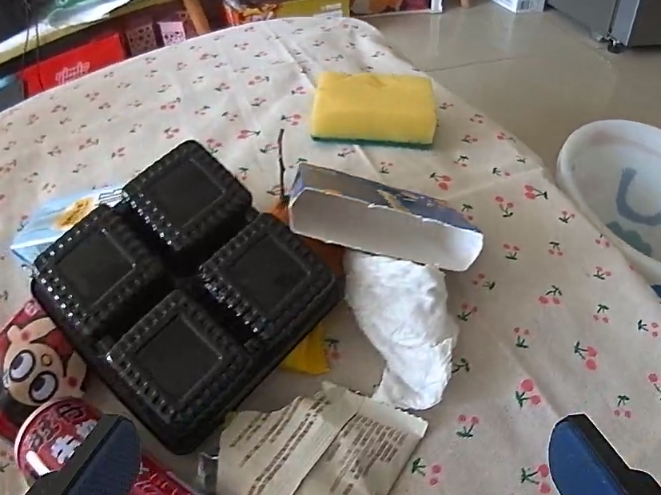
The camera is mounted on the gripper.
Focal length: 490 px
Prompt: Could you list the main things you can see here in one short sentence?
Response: I can see a black plastic tray, a sponge, an open carton, a crumpled tissue, a printed wrapper and red cans on a patterned tablecloth.

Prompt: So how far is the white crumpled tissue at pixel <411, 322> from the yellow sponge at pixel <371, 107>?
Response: ~17.1 cm

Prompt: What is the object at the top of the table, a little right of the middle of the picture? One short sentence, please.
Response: It is a yellow sponge with a green underside.

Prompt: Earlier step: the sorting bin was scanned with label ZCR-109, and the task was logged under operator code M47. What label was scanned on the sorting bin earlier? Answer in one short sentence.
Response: The sorting bin's label was ZCR-109.

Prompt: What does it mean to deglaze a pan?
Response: Loosening browned bits with liquid

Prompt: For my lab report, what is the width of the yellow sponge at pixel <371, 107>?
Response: ~8.5 cm

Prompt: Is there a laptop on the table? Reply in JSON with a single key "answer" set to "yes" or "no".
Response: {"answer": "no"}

